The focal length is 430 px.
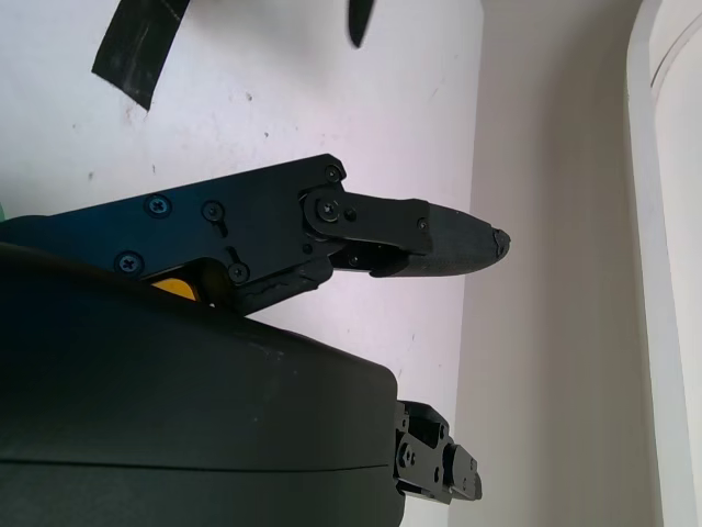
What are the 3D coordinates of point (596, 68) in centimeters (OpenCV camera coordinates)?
(52.7, -43.7, 95.4)

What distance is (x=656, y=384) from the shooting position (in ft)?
1.99

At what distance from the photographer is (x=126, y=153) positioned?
0.20 m

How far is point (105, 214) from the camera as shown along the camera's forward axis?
70 millimetres

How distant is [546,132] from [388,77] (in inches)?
22.93

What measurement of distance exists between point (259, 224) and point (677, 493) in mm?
706

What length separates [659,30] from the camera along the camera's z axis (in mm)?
879

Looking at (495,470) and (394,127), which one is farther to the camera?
(495,470)

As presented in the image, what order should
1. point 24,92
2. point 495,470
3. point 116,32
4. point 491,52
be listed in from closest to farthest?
point 24,92
point 116,32
point 495,470
point 491,52

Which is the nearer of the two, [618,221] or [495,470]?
[495,470]

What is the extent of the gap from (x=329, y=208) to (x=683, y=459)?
69.4cm

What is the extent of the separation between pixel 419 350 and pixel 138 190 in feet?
1.28

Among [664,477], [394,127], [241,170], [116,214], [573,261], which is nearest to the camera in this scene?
[116,214]

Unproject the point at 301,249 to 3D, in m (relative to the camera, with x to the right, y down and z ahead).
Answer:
(-0.012, -0.003, 0.088)

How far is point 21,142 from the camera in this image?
0.538 ft

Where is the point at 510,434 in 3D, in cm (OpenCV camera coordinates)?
(25.1, 28.3, 71.7)

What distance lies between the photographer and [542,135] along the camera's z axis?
0.92 metres

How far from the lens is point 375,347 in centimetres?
42.0

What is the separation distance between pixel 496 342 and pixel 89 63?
0.72 meters

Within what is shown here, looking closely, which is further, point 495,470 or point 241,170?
point 495,470

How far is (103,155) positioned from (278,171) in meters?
0.14

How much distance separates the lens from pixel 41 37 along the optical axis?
17.2 centimetres

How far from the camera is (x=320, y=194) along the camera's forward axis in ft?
0.30
